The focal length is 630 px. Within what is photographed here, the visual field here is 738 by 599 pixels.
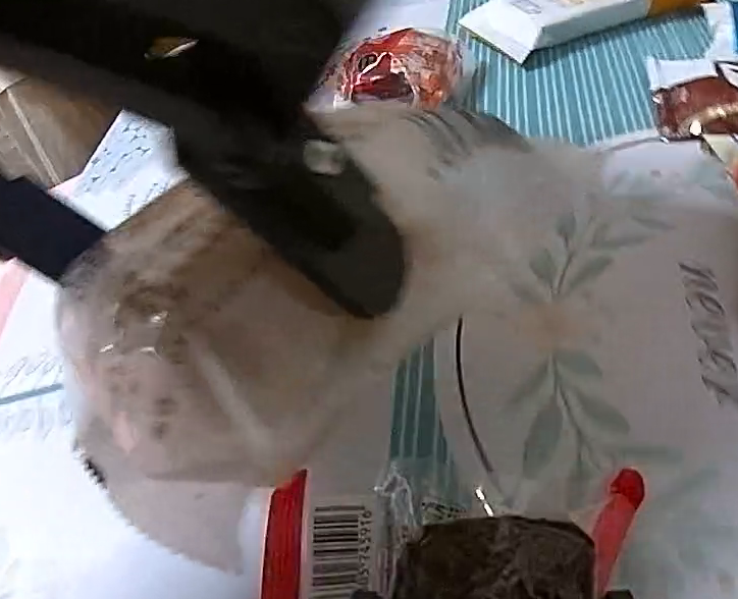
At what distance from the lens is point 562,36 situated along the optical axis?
293 mm

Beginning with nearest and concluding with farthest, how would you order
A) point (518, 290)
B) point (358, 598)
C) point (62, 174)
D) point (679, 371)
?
1. point (358, 598)
2. point (679, 371)
3. point (518, 290)
4. point (62, 174)

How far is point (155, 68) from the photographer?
72mm

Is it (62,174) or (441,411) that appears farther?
(62,174)

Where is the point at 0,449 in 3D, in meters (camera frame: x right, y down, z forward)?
(-0.169, 0.055, 0.241)

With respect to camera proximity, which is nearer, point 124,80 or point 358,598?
point 124,80

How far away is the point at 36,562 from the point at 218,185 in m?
0.18

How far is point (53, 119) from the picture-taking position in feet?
3.97

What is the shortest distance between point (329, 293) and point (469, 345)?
88mm

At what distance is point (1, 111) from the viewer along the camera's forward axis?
3.884 feet

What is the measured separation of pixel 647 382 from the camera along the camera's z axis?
0.17m

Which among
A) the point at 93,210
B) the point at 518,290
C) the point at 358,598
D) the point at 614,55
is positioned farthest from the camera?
the point at 93,210

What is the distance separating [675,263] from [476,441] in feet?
0.30

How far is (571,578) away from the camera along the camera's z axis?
3.97 inches

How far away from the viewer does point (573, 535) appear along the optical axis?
0.348 ft

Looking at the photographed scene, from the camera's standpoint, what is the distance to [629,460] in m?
0.15

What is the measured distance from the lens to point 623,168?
0.742 feet

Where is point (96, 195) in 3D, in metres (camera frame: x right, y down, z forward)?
(-0.161, -0.068, 0.341)

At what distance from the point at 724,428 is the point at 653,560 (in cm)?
4.4

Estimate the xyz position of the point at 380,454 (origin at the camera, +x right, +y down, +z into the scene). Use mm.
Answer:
(3, 45, 179)

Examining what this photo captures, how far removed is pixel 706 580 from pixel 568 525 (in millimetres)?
56

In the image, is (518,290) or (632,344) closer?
(632,344)

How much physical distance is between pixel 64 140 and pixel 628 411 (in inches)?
54.36
